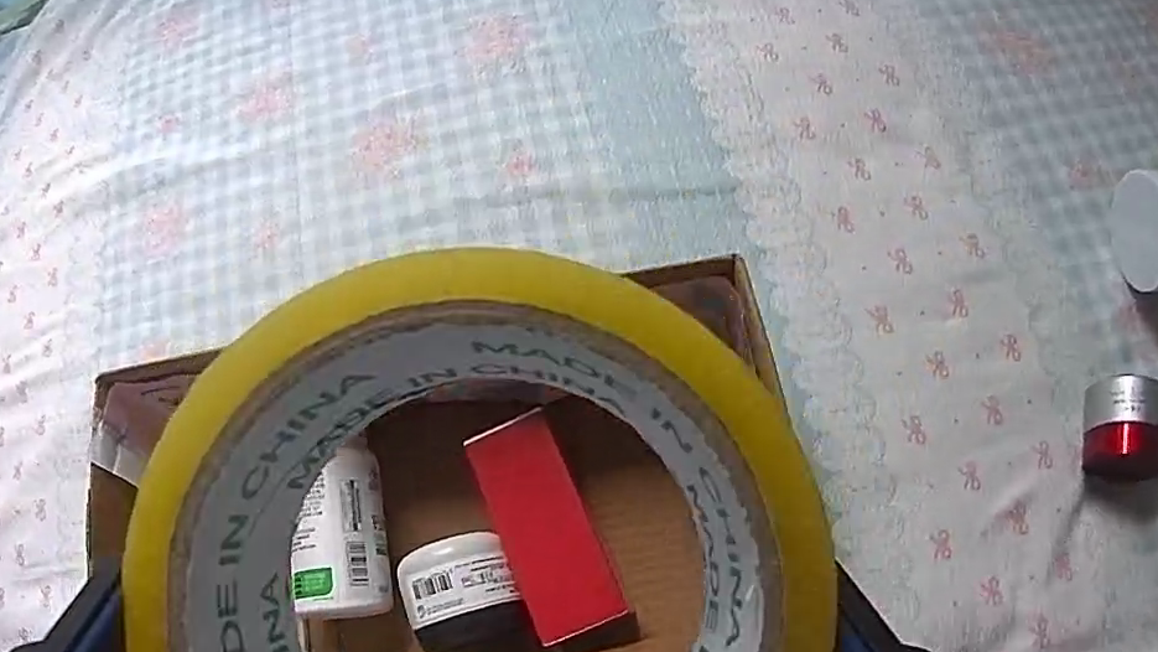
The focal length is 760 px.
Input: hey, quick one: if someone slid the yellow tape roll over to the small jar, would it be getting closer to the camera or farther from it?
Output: farther
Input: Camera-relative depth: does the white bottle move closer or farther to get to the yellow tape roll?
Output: closer
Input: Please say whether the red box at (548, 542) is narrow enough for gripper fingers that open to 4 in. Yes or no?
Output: yes
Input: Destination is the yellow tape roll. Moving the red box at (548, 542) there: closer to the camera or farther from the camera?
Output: closer
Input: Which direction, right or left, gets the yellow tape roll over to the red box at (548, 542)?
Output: right
